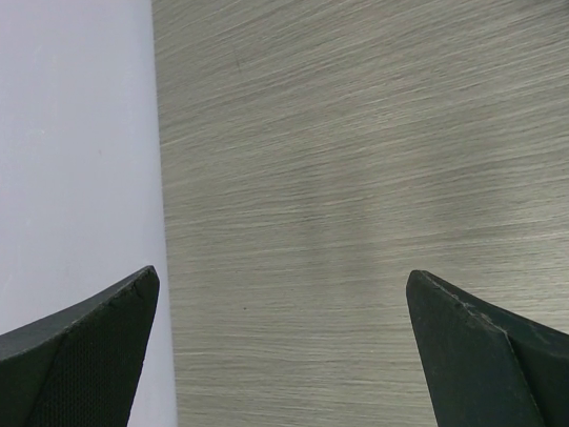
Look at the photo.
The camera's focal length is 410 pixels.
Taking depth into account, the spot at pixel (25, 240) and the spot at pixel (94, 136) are 12.4 centimetres apart.
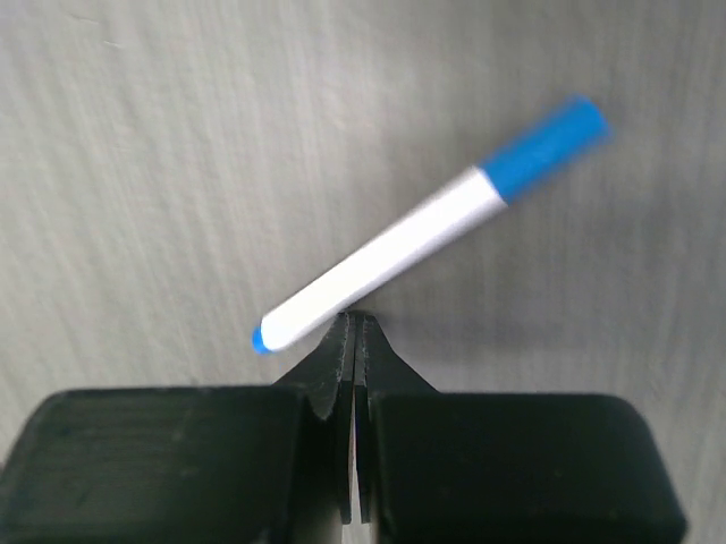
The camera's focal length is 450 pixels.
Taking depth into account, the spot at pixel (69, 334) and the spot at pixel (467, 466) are 18.8 centimetres apart.
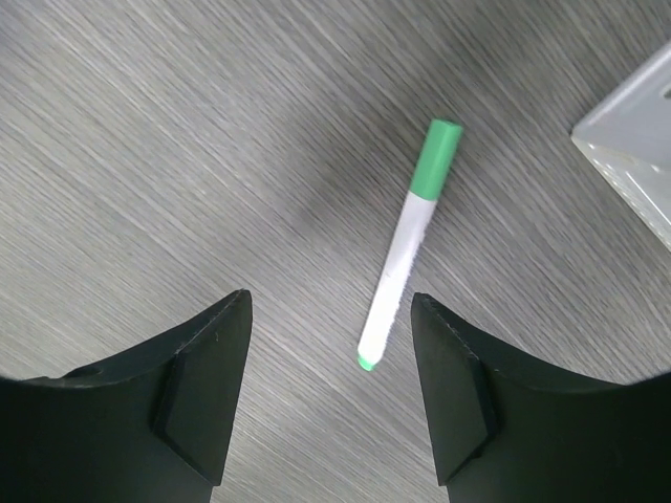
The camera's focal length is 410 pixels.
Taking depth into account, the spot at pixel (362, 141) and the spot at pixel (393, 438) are 17.2 centimetres apart.
